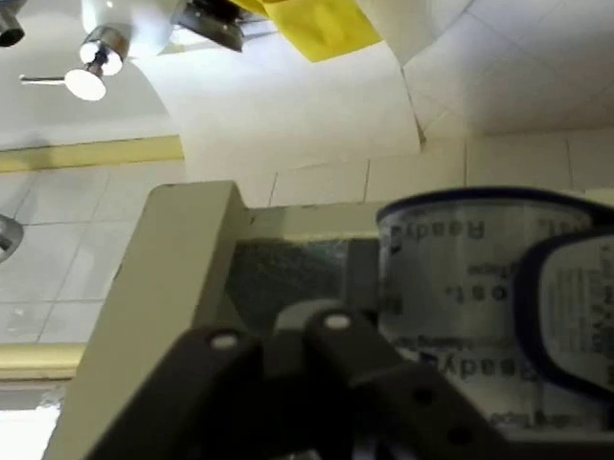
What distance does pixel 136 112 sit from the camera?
868 millimetres

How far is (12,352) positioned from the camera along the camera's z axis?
0.761 metres

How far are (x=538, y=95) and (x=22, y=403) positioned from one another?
612 millimetres

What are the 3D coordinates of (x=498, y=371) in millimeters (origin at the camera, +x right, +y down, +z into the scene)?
(39, 29, 140)

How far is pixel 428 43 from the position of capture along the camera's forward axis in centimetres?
65.8

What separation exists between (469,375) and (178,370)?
0.062m

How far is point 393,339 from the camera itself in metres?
0.152

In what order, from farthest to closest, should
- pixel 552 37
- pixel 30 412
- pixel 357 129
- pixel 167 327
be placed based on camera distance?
pixel 357 129 → pixel 30 412 → pixel 552 37 → pixel 167 327

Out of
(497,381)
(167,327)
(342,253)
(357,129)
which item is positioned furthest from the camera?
(357,129)

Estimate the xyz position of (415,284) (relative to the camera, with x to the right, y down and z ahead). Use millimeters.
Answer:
(24, 12, 151)

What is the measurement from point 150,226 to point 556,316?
0.249 meters

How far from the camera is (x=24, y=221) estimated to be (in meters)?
0.885

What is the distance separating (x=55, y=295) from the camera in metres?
0.799

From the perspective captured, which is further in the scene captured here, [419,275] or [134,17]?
[134,17]

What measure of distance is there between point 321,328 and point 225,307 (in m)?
0.281

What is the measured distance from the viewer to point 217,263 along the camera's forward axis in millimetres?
338

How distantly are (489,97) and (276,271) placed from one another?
436 millimetres

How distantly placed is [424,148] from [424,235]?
656 mm

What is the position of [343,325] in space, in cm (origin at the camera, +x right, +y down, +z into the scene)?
(0.6, 1.6, 12.2)

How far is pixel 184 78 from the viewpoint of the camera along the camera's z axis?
2.538 feet

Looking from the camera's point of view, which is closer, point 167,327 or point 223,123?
point 167,327

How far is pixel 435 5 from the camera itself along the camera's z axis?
637 millimetres

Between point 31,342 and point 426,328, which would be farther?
point 31,342
